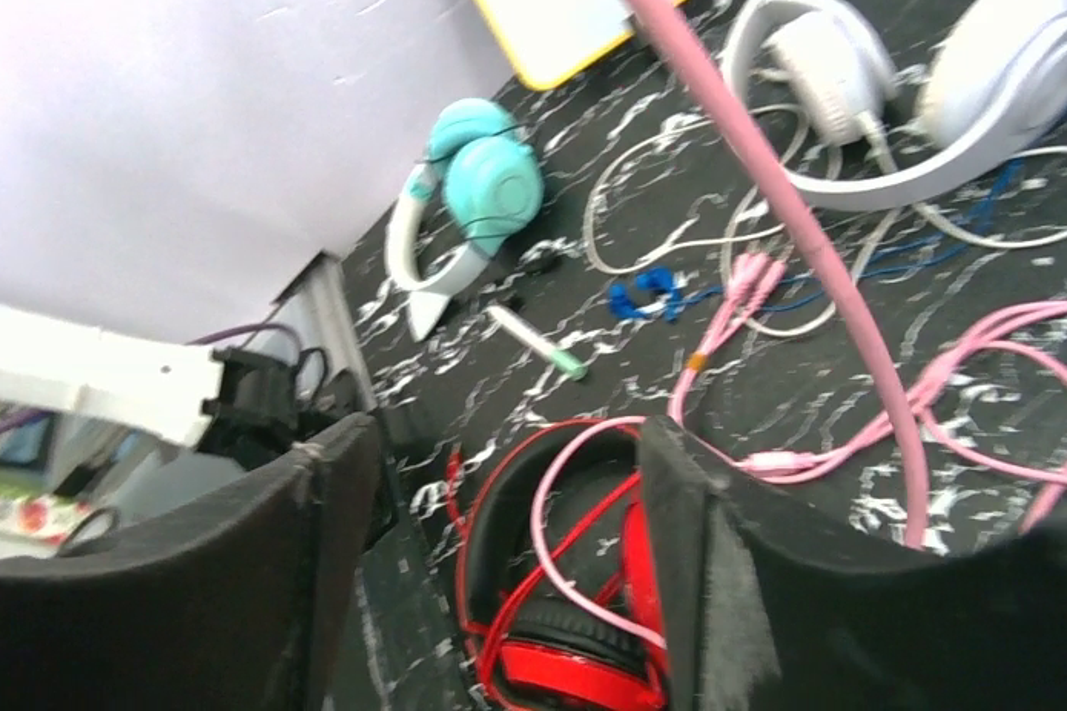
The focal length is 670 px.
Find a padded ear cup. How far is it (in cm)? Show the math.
Position in the image: (812, 49)
Edge pixels: (795, 19), (862, 133)
Span in pixels = √((862 − 795)² + (133 − 19)²) = 132 px
Physical span ≈ 8.3 cm
Distance from the camera = focal length × physical span / span in pixels = 670 × 8.3 / 132 = 42.1 cm
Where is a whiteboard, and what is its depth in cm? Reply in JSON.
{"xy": [554, 13], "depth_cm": 60.2}
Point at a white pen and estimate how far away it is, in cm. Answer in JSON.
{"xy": [518, 327], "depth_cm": 54.0}
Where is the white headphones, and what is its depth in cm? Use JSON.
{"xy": [1010, 66], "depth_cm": 31.8}
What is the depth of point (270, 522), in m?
0.09
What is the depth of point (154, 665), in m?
0.06
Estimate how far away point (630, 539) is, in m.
0.31
